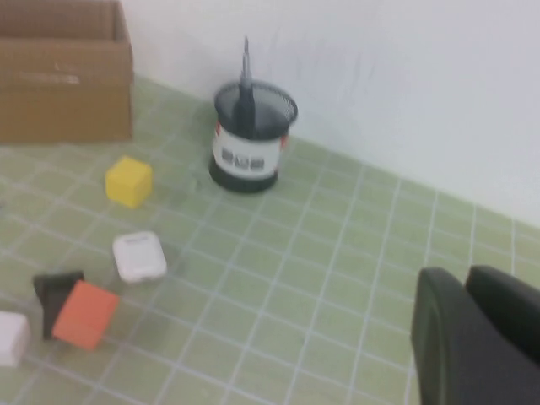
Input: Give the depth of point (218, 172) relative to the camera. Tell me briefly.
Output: Depth: 59.4 centimeters.
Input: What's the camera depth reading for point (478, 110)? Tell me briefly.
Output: Estimated at 58.8 centimeters.
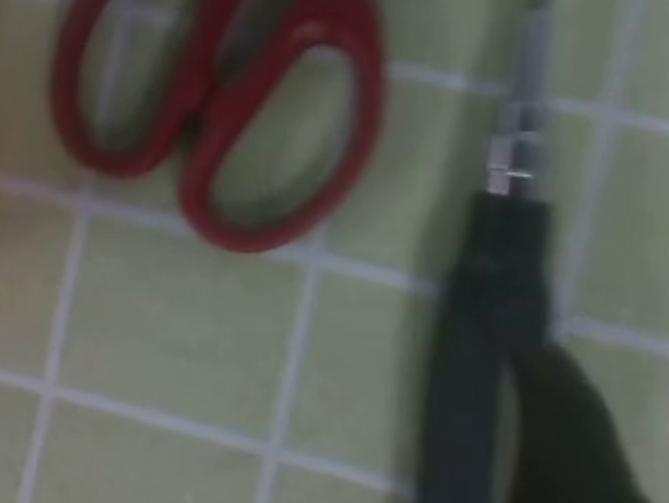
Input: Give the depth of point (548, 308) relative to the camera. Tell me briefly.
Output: Depth: 24.2 centimeters.
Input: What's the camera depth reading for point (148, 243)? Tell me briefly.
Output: Estimated at 25.6 centimeters.
